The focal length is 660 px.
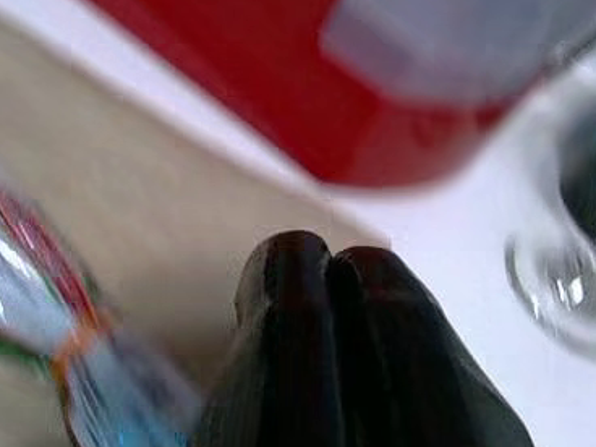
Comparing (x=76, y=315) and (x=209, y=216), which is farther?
(x=209, y=216)

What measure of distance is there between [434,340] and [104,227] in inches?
6.04

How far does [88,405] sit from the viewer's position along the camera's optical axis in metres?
0.147

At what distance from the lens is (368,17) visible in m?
0.224

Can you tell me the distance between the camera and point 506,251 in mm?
303

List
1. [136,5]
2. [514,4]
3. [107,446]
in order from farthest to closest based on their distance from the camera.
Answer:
[136,5], [514,4], [107,446]

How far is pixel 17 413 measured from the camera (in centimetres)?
15.6

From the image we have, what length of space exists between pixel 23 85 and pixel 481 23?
162 millimetres

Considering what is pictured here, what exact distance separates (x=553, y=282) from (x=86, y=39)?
225mm

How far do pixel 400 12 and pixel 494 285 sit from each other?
0.128 meters

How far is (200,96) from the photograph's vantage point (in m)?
0.272

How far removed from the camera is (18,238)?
0.161 m

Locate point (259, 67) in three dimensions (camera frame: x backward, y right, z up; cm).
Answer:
(-25.1, -1.6, 6.1)

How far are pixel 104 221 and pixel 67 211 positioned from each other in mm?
12

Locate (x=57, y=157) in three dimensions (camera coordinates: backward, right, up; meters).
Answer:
(-0.213, -0.081, 0.022)

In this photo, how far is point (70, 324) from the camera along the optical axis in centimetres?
15.4

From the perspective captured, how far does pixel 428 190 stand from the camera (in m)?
0.309

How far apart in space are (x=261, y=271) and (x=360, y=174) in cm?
18.3

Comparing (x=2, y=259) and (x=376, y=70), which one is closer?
(x=2, y=259)

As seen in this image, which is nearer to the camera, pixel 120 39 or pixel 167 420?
pixel 167 420

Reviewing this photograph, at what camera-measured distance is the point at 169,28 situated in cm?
26.2

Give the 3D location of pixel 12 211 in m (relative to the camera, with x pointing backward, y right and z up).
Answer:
(-0.166, -0.075, 0.003)

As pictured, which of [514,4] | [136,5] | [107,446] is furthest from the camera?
[136,5]
